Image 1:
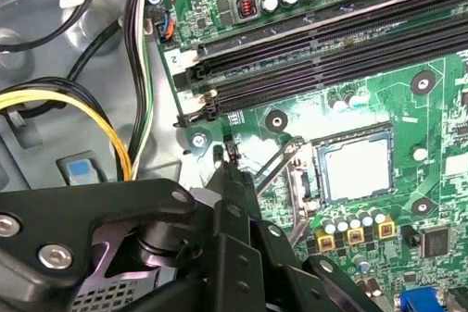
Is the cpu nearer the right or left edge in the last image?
Right
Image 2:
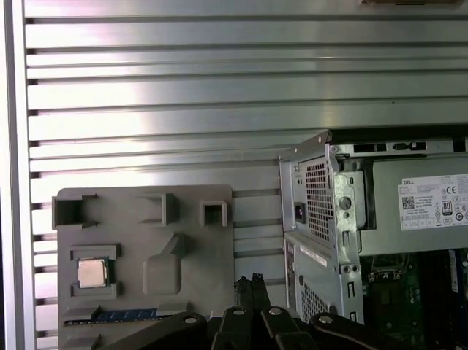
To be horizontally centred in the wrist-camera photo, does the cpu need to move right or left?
Right
